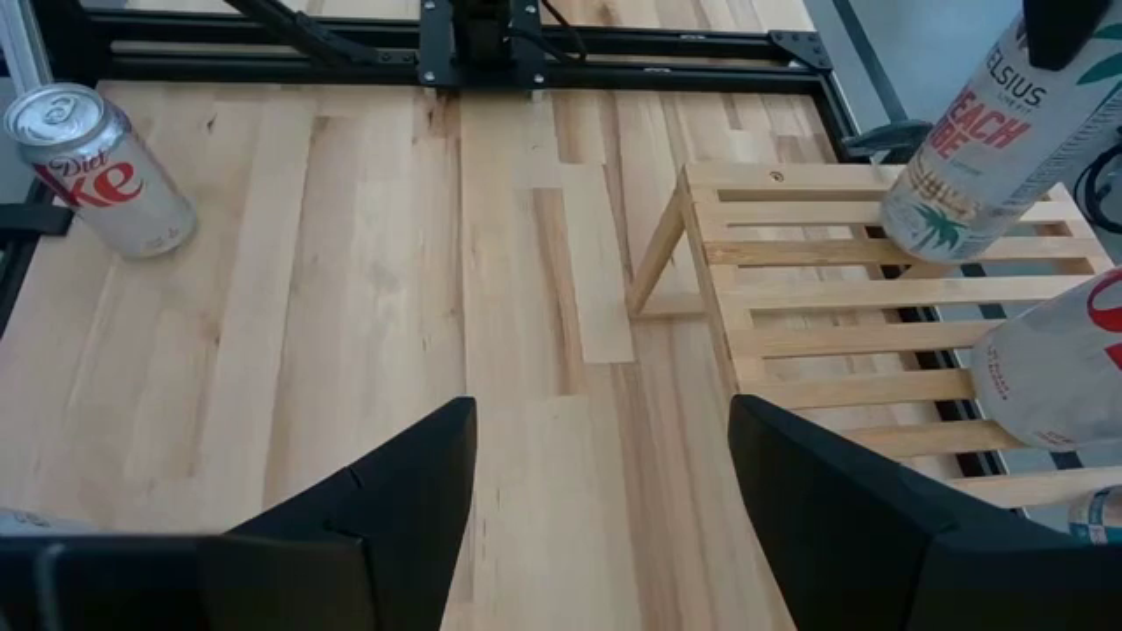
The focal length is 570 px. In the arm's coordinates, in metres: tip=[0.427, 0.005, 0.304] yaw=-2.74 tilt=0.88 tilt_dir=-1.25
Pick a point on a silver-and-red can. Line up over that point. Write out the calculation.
Silver-and-red can: pixel (83, 149)
Spot straight below the gripper: (526, 575)
Gap right in the image ≈ -0.295 m
Gap up in the image ≈ 0.233 m
Image right, in the arm's axes = (cos(yaw), sin(yaw)) = (cos(-2.74), sin(-2.74)) = (-0.920, -0.391)
Image up, in the arm's axes = (-sin(yaw), cos(yaw)) = (0.391, -0.920)
Move = gap right × image right + gap up × image up = -0.295 × (-0.920, -0.391) + 0.233 × (0.391, -0.920) = (0.363, -0.099) m
New position = tip + move = (0.427, 0.005) + (0.363, -0.099) = (0.790, -0.094) m
Distance to move = √(0.363² + (-0.099)²) = 0.376 m
Lined up already (within 0.02 m)? 0.376 ≥ 0.02, so no
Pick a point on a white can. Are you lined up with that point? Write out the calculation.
White can: pixel (1029, 114)
Spot straight below the gripper: (526, 575)
Gap right in the image ≈ 0.186 m
Gap up in the image ≈ 0.147 m
Image right, in the arm's axes = (cos(yaw), sin(yaw)) = (cos(-2.74), sin(-2.74)) = (-0.920, -0.391)
Image up, in the arm's axes = (-sin(yaw), cos(yaw)) = (0.391, -0.920)
Move = gap right × image right + gap up × image up = 0.186 × (-0.920, -0.391) + 0.147 × (0.391, -0.920) = (-0.114, -0.208) m
New position = tip + move = (0.427, 0.005) + (-0.114, -0.208) = (0.313, -0.203) m
Distance to move = √((-0.114)² + (-0.208)²) = 0.237 m
Lined up (within 0.02 m)? 0.237 ≥ 0.02, so no
